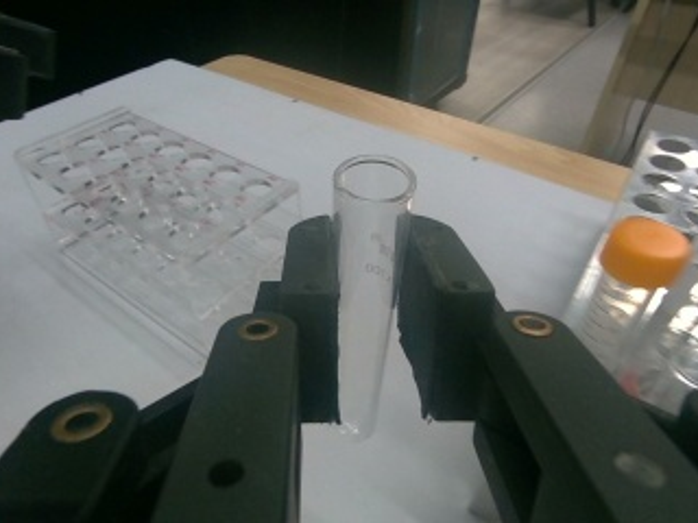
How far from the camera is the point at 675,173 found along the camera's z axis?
26.5 centimetres

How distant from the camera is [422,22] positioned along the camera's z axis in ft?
4.993

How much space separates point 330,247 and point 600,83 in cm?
263.6

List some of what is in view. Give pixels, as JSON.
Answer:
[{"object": "clear plastic well rack", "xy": [155, 205]}]

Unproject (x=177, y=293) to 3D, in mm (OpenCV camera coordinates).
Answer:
(-87, 16, 237)

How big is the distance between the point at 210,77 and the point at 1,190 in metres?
0.257

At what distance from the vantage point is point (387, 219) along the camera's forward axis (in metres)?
0.089

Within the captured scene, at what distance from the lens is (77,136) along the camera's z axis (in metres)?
0.288

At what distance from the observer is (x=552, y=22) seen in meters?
2.979

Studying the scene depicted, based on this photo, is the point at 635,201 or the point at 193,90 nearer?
the point at 635,201

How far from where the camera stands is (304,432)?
22.5 centimetres

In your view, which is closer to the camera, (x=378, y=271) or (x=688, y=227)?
(x=378, y=271)

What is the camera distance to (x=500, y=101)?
6.915 feet

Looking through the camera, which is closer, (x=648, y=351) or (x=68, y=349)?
(x=648, y=351)

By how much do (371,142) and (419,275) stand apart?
358mm

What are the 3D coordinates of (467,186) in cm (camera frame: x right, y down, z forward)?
(9.4, -6.0, 38.2)

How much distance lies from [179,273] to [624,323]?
0.588 feet

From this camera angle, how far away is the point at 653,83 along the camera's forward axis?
1277 mm
